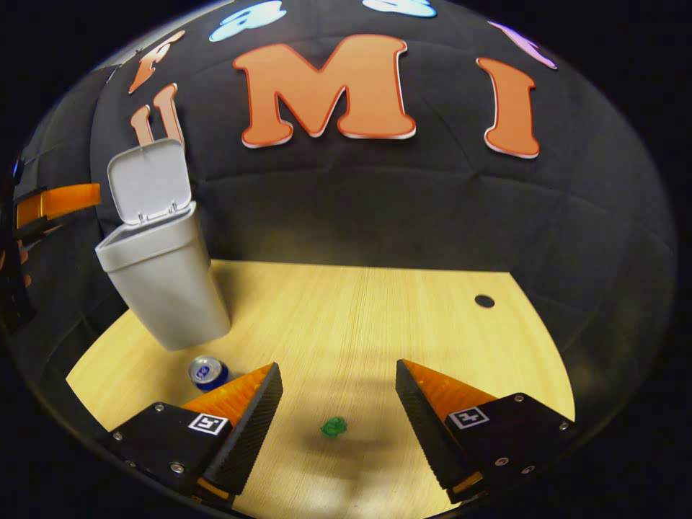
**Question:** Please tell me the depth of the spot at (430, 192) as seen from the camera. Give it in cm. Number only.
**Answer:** 53.4

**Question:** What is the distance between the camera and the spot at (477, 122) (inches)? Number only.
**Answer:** 15.5

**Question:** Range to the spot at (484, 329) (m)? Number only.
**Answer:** 0.439

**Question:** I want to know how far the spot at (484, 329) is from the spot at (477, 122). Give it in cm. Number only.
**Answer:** 54.5

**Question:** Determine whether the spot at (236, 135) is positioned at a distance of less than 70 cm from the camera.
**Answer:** Yes.

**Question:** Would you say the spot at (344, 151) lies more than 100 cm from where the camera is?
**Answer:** No.

